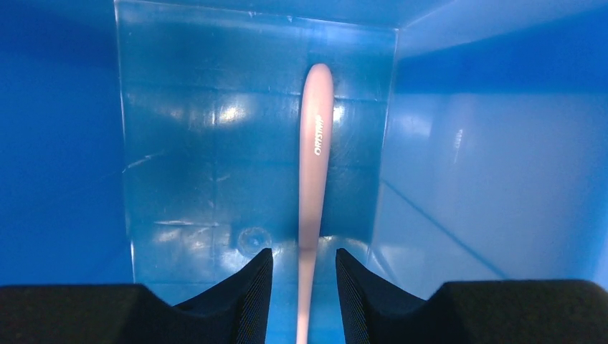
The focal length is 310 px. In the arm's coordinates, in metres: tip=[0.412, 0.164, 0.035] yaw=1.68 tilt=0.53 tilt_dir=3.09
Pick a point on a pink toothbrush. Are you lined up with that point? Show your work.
Pink toothbrush: pixel (315, 121)
Going straight down, the gripper lands at: (302, 241)
Error right in the picture ~ 0.006 m
Error up in the picture ~ 0.061 m
Picture right, in the arm's axes = (cos(yaw), sin(yaw)) = (cos(1.68), sin(1.68)) = (-0.109, 0.994)
Picture up, in the arm's axes = (-sin(yaw), cos(yaw)) = (-0.994, -0.109)
Move = error right * picture right + error up * picture up = 0.006 * (-0.109, 0.994) + 0.061 * (-0.994, -0.109) = (-0.061, -0.001) m
Target = tip + move = (0.412, 0.164) + (-0.061, -0.001) = (0.351, 0.163) m
Distance to move = sqrt((-0.061)**2 + (-0.001)**2) = 0.061 m
Lined up (within 0.02 m)? 0.061 >= 0.02, so no
